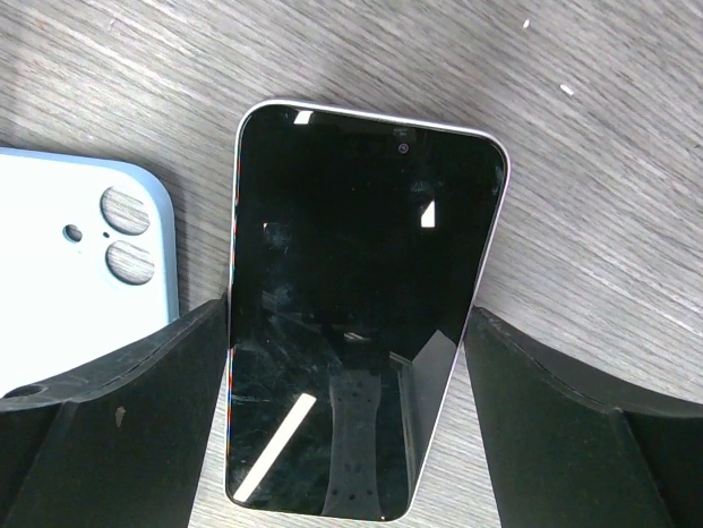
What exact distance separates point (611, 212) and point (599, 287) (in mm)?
27

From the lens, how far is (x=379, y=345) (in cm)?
15.0

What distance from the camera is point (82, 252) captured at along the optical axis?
140mm

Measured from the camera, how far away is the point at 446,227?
0.436 feet

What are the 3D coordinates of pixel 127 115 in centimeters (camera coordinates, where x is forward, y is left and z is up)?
(12.6, 6.4, 4.3)

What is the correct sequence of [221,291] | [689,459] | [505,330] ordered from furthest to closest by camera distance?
[221,291], [505,330], [689,459]

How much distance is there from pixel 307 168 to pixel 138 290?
71 millimetres

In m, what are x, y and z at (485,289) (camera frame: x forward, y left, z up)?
(0.149, -0.045, -0.009)

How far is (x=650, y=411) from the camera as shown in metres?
0.061

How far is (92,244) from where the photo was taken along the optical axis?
13.9cm

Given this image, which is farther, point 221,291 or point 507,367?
point 221,291

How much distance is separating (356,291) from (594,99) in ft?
0.295

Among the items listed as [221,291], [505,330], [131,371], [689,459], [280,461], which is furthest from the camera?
[280,461]

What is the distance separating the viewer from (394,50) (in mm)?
120

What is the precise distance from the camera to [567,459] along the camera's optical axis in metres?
0.077

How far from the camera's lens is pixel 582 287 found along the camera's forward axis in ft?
0.490

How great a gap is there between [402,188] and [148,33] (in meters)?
0.081

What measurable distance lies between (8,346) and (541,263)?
0.606 ft

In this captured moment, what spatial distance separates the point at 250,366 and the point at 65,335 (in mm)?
65

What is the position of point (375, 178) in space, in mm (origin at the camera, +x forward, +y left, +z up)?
(127, -7, 24)

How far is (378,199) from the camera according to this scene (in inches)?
5.08

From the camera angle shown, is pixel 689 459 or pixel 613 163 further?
pixel 613 163
